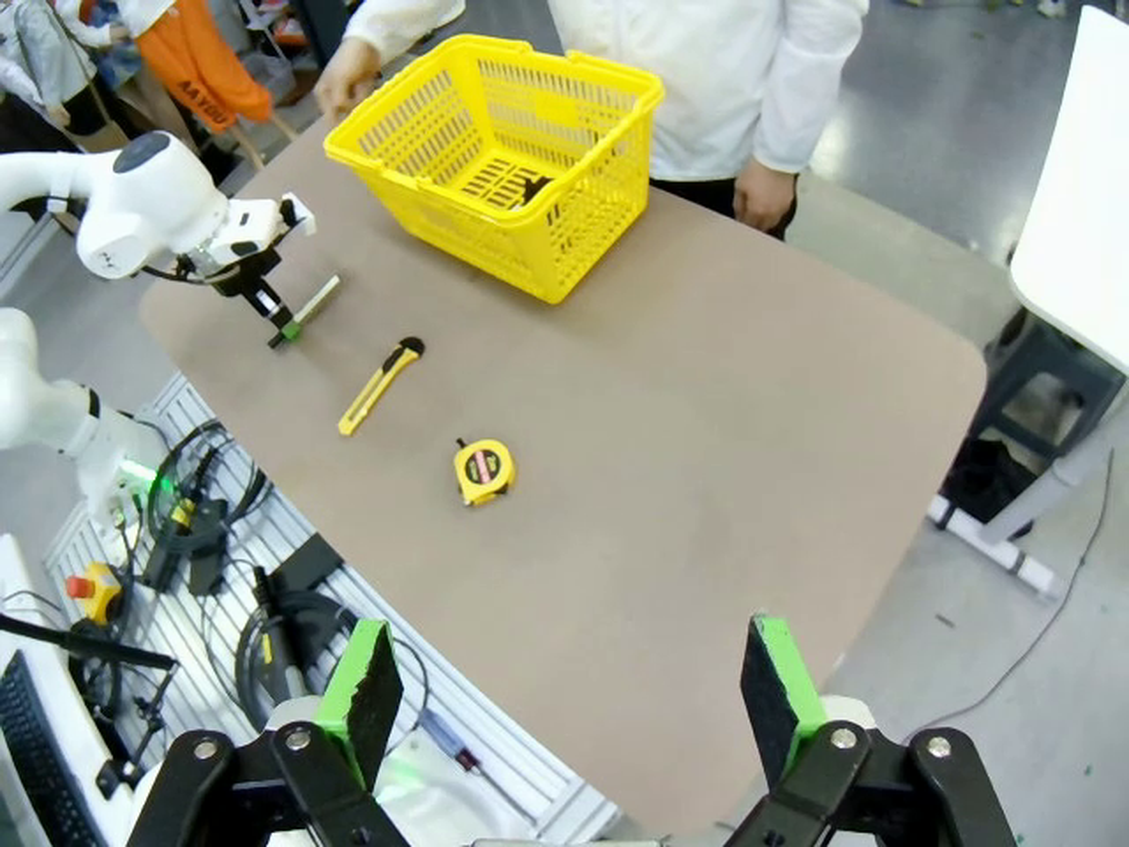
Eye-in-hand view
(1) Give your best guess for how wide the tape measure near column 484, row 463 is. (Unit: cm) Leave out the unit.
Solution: 6.1
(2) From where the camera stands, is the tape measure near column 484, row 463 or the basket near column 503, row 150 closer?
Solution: tape measure
